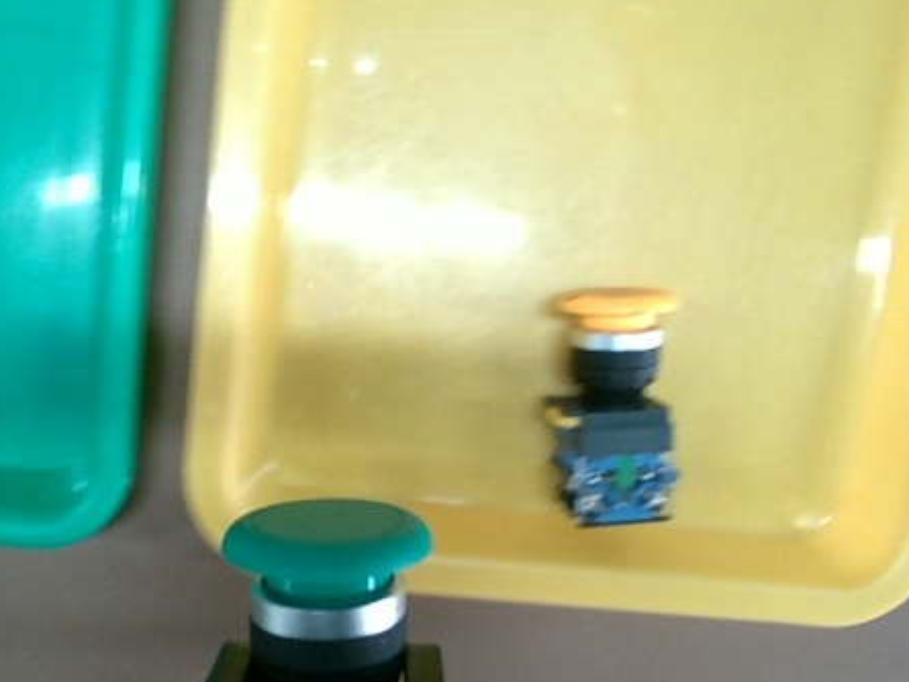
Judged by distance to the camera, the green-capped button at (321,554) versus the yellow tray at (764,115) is closer.
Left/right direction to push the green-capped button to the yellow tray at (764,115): right.
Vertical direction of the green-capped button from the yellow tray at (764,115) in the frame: down
